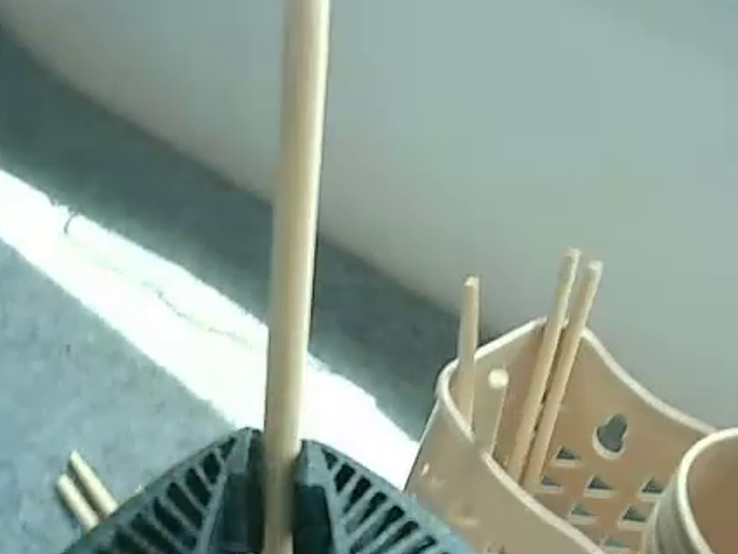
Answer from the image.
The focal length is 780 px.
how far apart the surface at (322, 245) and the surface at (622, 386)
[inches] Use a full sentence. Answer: The distance of the surface at (322, 245) from the surface at (622, 386) is about 12.8 inches.
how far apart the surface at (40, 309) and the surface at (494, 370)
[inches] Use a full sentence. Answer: The distance of the surface at (40, 309) from the surface at (494, 370) is about 11.6 inches.
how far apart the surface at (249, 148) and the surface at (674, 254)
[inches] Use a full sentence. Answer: The distance of the surface at (249, 148) from the surface at (674, 254) is about 12.1 inches.
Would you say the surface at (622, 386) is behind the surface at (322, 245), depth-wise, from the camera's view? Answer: no
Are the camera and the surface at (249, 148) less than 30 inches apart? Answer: yes
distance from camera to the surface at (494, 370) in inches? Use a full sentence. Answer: The distance from the camera to the surface at (494, 370) comes out to 10.4 inches.
